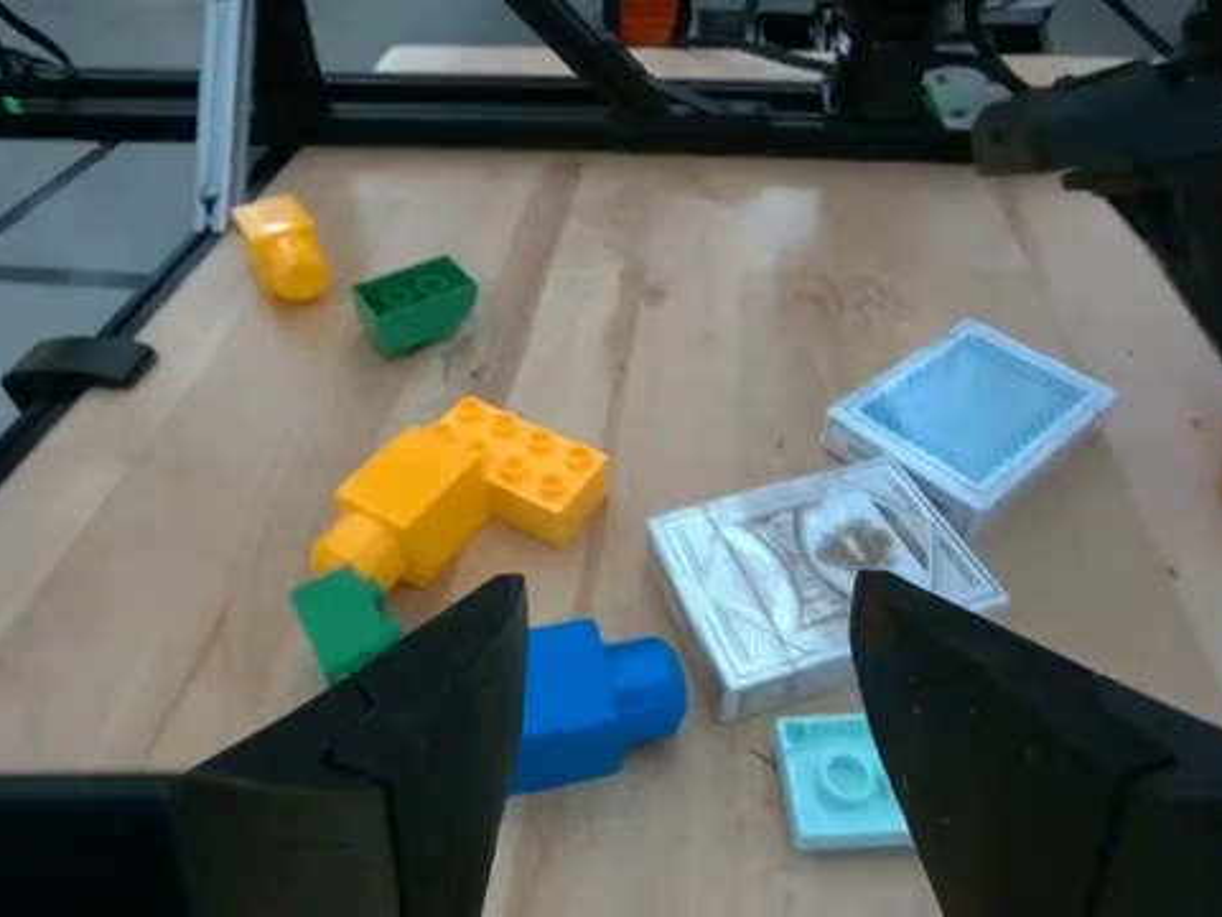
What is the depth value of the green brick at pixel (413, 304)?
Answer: Depth: 35.4 cm.
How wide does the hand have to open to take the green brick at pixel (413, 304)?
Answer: Around 5.1 cm across.
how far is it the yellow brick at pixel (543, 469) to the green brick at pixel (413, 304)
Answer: About 11.9 cm.
